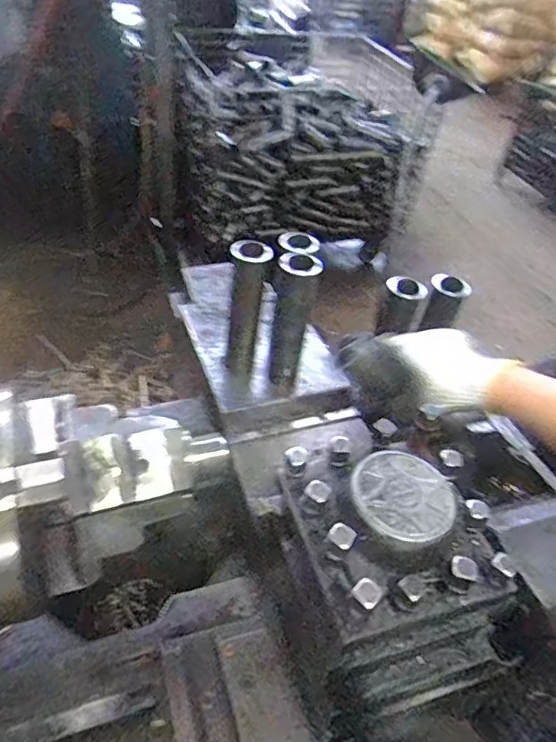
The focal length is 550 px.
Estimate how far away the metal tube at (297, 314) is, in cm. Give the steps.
Opposite edges: (303, 254), (271, 384)
True size ≈ 17.3 cm
Size in the image = √((303 - 271)² + (384 - 254)²) = 134 px
Depth = focal length · true size / size in the image = 550 · 17.3 / 134 = 71.0 cm
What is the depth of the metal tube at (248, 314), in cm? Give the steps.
Opposite edges: (252, 240), (245, 393)
True size ≈ 20.1 cm
Size in the image = √((252 - 245)² + (393 - 240)²) = 153 px
Depth = focal length · true size / size in the image = 550 · 20.1 / 153 = 72.3 cm
